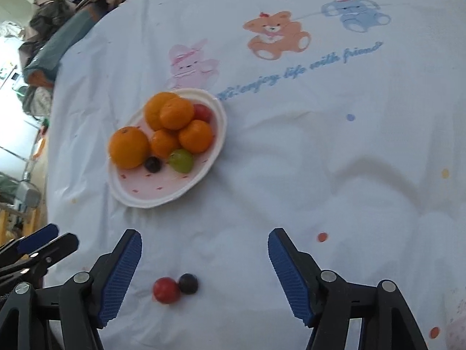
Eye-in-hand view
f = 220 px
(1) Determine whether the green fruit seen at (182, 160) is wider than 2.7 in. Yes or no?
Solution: No
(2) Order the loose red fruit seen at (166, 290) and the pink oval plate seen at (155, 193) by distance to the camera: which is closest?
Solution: The loose red fruit
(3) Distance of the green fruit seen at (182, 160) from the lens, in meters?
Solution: 0.275 m
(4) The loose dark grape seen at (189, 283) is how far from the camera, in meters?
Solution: 0.216 m
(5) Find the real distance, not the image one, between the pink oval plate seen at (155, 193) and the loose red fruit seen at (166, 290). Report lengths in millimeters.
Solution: 130 mm
